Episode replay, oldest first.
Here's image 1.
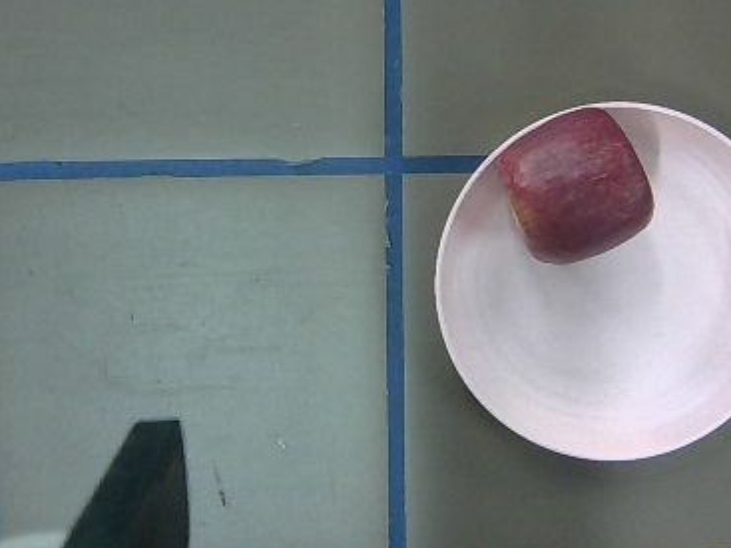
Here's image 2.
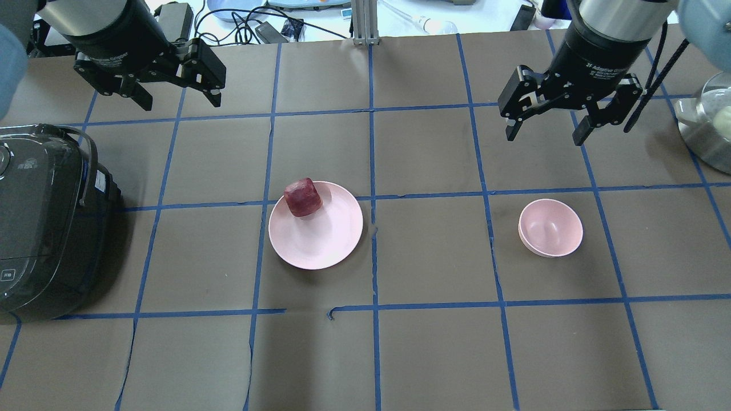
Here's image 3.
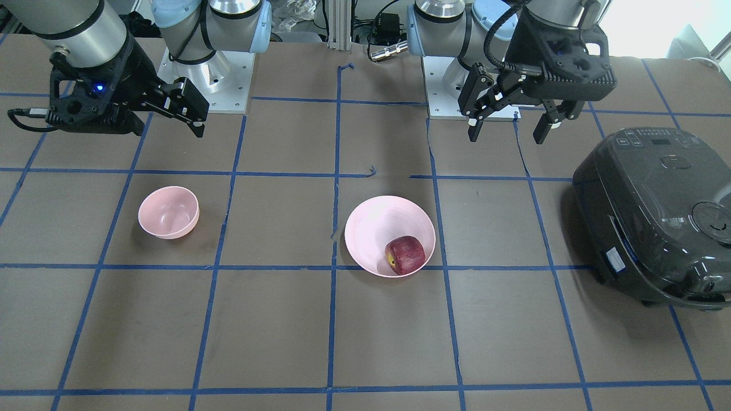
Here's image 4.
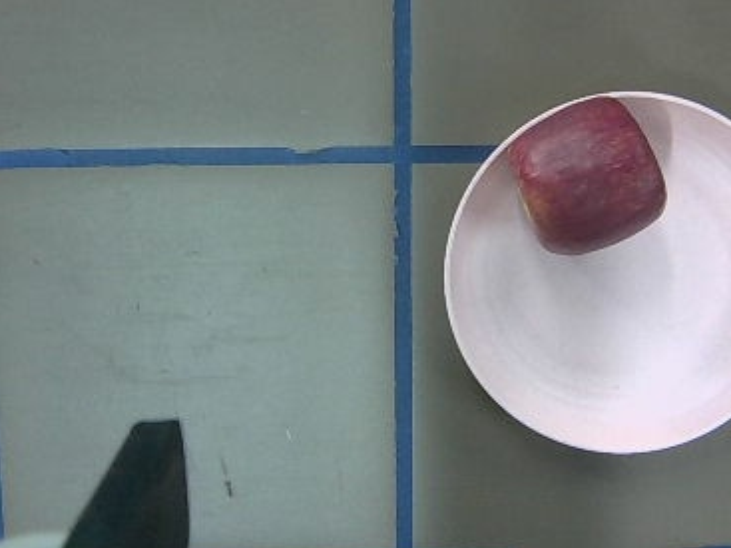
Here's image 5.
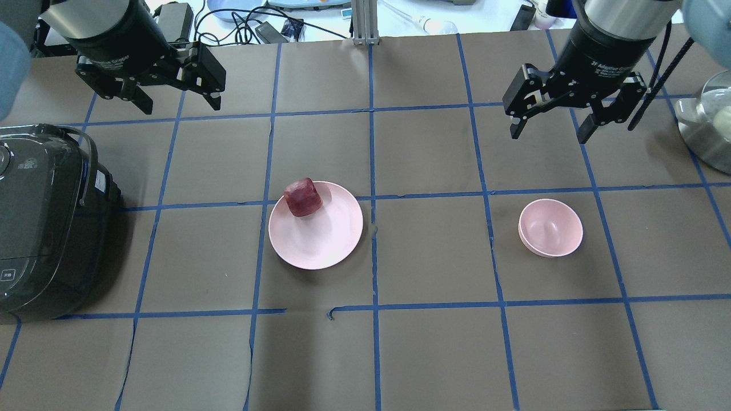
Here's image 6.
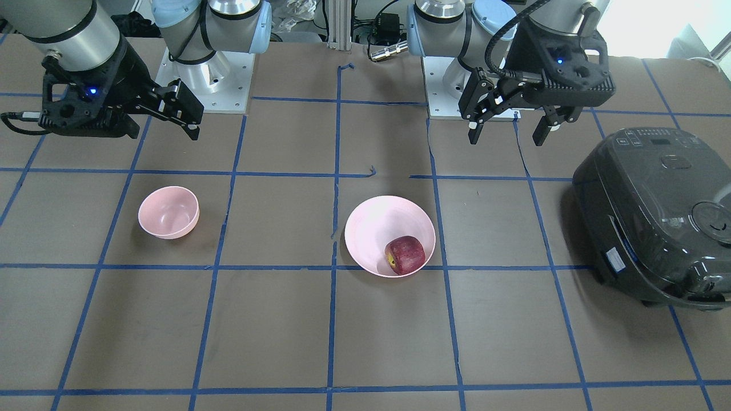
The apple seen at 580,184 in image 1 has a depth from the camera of 451 millimetres.
